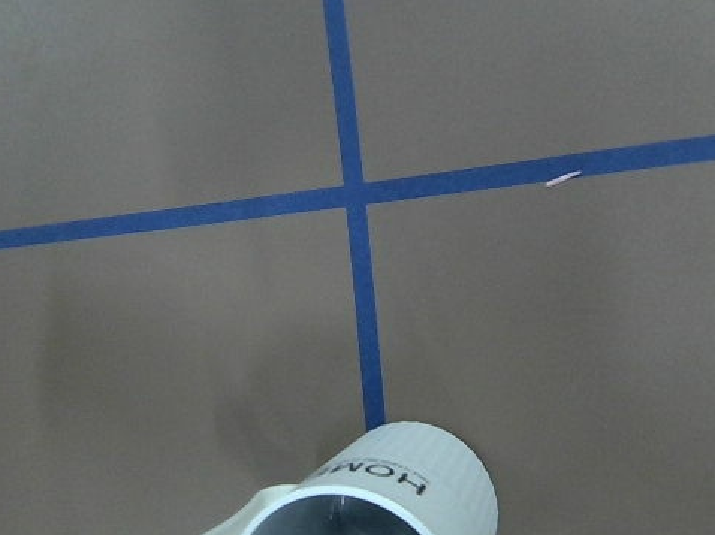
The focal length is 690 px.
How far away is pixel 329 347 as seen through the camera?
0.320 m

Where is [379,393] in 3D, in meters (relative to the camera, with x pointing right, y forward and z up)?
(0.010, 0.313, -0.057)

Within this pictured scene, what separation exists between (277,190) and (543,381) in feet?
0.485

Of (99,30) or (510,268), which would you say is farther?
(99,30)

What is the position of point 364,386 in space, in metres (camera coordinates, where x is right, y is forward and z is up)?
(0.003, 0.316, -0.054)

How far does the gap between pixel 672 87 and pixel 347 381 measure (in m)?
0.187

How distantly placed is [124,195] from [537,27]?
213mm

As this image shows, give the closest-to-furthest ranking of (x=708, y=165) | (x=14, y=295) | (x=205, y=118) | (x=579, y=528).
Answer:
(x=708, y=165) → (x=579, y=528) → (x=205, y=118) → (x=14, y=295)

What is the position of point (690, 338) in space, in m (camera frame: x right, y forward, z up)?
(0.133, 0.271, -0.028)

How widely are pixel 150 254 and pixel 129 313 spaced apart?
0.032m

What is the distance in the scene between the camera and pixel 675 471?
10.81 inches

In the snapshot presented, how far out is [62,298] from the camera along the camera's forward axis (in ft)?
1.196

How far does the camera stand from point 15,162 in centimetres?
37.1

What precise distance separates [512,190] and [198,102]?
157 millimetres

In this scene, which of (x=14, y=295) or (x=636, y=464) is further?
(x=14, y=295)

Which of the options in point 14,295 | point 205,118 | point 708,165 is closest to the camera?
point 708,165

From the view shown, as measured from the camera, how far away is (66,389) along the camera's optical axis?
1.200ft

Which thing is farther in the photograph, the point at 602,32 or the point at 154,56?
the point at 154,56

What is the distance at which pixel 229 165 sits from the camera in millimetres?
333

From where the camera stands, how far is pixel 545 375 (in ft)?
0.950

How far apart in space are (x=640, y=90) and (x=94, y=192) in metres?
0.263

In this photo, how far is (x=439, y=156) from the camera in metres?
0.301

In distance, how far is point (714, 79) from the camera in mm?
265
